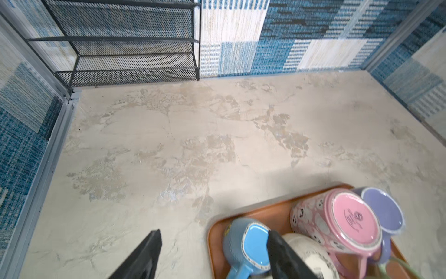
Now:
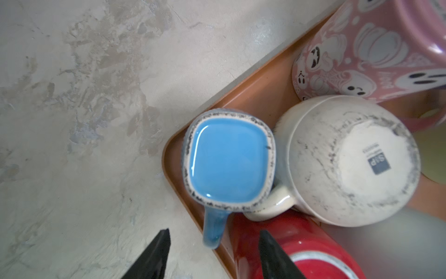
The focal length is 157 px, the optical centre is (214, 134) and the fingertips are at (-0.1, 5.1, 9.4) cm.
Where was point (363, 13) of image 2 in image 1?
[317, 208]
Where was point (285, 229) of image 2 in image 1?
out of view
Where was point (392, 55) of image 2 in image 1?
[326, 230]
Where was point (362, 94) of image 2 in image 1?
[319, 242]
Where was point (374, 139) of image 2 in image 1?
[319, 265]
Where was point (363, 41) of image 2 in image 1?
[317, 218]
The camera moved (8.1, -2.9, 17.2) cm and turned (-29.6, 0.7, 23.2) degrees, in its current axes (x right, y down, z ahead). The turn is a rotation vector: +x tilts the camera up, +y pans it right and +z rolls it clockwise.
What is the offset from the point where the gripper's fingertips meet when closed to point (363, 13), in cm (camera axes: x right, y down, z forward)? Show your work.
Same point in image 1: (317, 208)
Lens distortion: small, but non-square pixels can throw off triangulation
Estimated depth ≈ 9.8 cm
Right of the camera ≈ 9.4 cm
Down from the camera ≈ -7.1 cm
Offset = (right, down, depth) - fingertips = (9.4, -7.1, 9.8) - (-0.1, 5.1, 9.4) = (9.5, -12.2, 0.4) cm
Is that point where the fingertips would close? no
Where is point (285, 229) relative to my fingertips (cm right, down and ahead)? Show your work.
Same point in image 1: out of view, so can't triangulate
Estimated depth ≈ 11.6 cm
Right of the camera ≈ 5.3 cm
Down from the camera ≈ 6.6 cm
Offset = (right, down, depth) - fingertips = (5.3, 6.6, 11.6) - (-0.1, 5.1, 9.4) = (5.4, 1.5, 2.2) cm
Is that point where the fingertips would close? no
